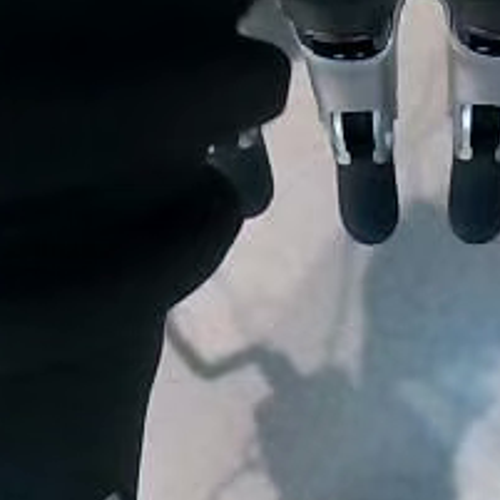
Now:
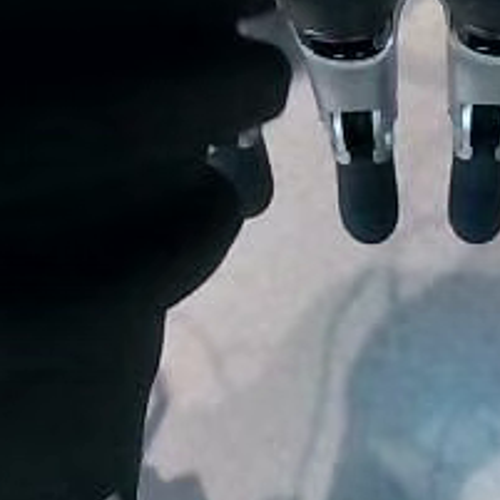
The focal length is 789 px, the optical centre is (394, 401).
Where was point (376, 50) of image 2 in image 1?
on the gripper
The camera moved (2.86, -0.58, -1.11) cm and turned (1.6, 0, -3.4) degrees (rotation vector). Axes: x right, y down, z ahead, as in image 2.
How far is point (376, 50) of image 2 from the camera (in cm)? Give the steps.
In image 1: it moves with the camera, so can't triangulate
Depth: about 14.8 cm
